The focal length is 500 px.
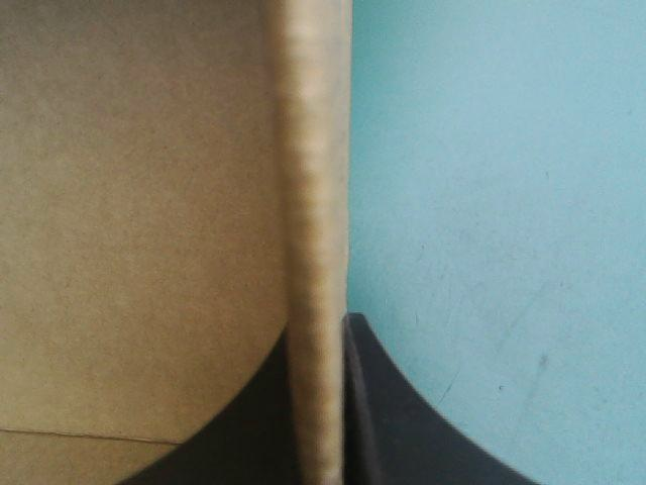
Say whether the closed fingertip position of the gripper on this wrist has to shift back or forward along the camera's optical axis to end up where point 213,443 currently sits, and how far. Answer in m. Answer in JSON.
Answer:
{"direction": "back", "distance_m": 0.053}

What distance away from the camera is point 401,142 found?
0.428 m

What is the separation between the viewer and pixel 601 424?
0.355 m

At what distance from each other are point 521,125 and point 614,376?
8.04 inches

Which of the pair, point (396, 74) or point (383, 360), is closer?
point (383, 360)

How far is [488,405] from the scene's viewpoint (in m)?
0.366

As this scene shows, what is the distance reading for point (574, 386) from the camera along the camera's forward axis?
1.192 feet

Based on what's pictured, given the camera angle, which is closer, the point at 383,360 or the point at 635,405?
the point at 383,360

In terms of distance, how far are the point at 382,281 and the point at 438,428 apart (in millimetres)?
325

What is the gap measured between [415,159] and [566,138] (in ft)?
0.404

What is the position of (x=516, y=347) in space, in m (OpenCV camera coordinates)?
(0.145, 0.095, 0.374)

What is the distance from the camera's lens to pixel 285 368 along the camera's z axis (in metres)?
0.091

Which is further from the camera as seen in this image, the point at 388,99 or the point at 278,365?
the point at 388,99

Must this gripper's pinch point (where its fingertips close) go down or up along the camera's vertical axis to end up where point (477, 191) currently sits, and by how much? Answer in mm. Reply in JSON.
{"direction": "up", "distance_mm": 55}

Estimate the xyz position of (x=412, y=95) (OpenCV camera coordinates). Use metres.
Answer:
(0.079, -0.108, 0.438)

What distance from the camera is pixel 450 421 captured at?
1.198 feet

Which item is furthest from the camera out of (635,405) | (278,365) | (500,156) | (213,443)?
(500,156)

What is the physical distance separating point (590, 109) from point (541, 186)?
0.080 m

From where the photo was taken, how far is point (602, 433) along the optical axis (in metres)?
0.353

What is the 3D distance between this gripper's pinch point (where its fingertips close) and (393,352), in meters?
0.274

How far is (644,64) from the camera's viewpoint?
42.3cm

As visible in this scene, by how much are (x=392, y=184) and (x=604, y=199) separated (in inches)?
6.51

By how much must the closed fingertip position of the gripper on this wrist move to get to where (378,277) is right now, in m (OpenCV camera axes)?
(0.044, 0.015, 0.276)

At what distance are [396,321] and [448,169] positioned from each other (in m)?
0.134

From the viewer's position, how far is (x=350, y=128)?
43.5cm

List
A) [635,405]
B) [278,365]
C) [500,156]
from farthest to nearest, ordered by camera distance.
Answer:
1. [500,156]
2. [635,405]
3. [278,365]

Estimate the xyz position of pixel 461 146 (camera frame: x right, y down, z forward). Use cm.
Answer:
(11.8, -6.1, 42.1)
